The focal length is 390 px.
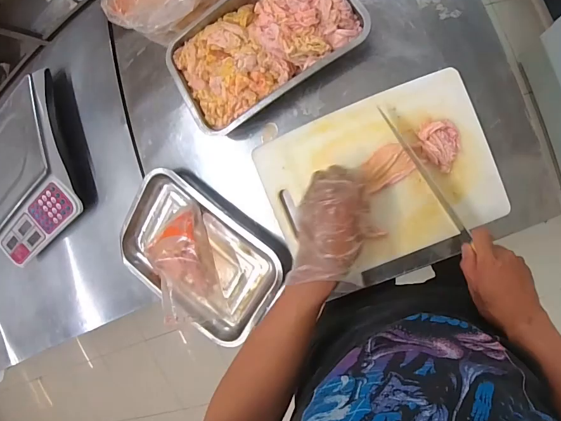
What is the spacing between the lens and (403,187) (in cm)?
56.2

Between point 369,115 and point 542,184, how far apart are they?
0.958ft

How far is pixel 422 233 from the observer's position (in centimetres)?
55.3

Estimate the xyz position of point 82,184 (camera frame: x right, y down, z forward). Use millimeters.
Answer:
(-418, -59, 735)

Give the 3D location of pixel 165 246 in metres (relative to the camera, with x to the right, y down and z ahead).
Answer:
(-0.199, 0.057, 0.644)

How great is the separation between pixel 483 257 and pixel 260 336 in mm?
299

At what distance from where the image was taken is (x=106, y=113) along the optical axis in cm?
73.1

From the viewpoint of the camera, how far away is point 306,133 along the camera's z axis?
0.61m

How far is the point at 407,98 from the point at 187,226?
1.313 feet

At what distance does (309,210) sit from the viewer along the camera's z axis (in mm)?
515

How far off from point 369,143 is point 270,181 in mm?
171

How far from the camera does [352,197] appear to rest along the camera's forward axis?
1.638 feet

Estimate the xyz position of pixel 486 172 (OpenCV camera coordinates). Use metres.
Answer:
(0.306, -0.063, 0.526)

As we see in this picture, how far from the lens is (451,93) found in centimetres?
53.2

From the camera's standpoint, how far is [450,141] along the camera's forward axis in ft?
1.73

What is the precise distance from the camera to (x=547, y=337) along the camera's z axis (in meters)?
0.37
